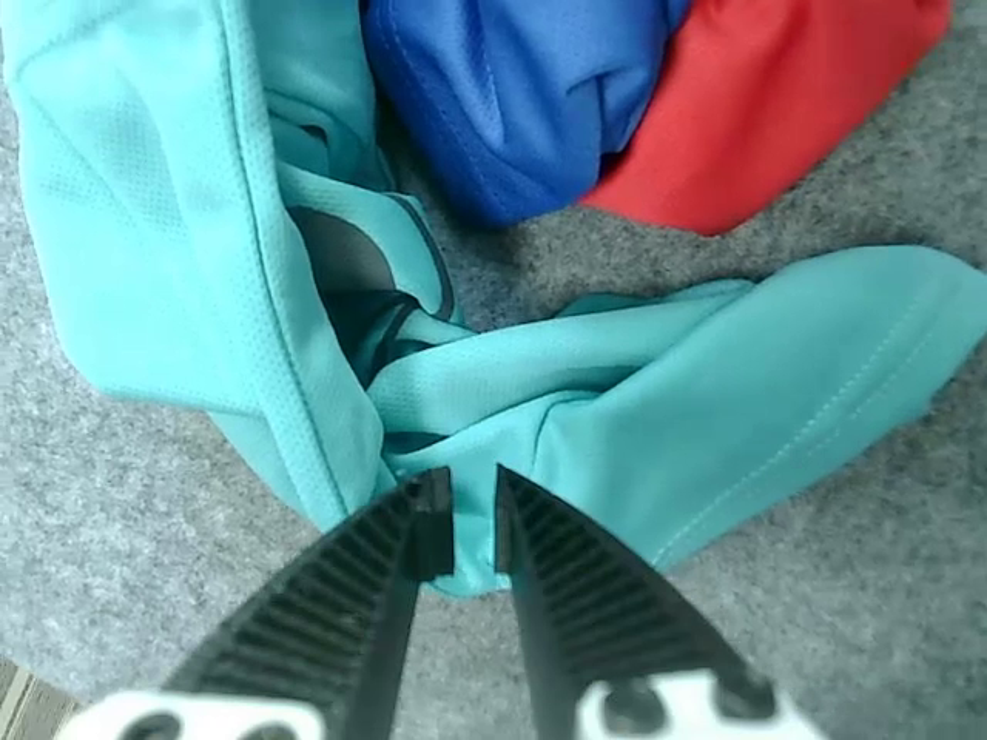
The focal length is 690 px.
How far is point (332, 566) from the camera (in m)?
0.102
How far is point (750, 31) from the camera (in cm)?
13.3
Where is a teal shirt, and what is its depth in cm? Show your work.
Position in the image: (461, 370)
Edge pixels: (19, 131), (821, 477)
Size in pixels = √((821 - 19)² + (477 - 131)²) = 873 px
Actual size ≈ 19.9 cm
Depth = focal length · actual size / size in pixels = 690 · 19.9 / 873 = 15.7 cm
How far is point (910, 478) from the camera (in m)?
0.182
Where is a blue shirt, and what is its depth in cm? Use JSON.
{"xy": [509, 93], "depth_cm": 14.0}
